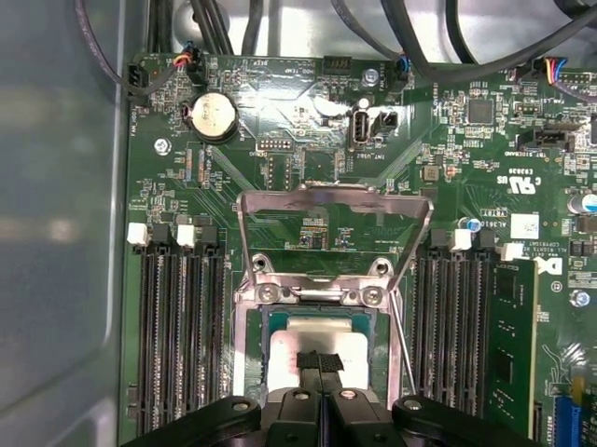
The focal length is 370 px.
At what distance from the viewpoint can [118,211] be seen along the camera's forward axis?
168mm

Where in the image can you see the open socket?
(249,347)

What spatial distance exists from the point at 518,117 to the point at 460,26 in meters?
0.06

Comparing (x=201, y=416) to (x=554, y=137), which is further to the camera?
(x=554, y=137)

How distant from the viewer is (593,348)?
17.2 centimetres

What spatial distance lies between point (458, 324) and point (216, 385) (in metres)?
0.12

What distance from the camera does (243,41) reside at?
185mm

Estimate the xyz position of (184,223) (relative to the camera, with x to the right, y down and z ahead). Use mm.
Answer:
(-53, -2, 171)

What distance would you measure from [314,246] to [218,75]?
0.301 ft

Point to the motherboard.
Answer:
(281,126)

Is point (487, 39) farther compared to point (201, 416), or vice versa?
point (487, 39)

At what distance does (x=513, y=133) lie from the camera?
17.3cm

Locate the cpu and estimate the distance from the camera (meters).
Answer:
(354, 344), 0.164 meters

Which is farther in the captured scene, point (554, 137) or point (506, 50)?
point (506, 50)

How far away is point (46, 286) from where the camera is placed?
0.403ft

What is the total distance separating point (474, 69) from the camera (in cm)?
16.5

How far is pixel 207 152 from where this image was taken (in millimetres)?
172

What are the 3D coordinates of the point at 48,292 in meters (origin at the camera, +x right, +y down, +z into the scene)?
(-0.085, 0.022, 0.125)

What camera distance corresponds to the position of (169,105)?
17.2 cm

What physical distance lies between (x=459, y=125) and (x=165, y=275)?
0.15 m
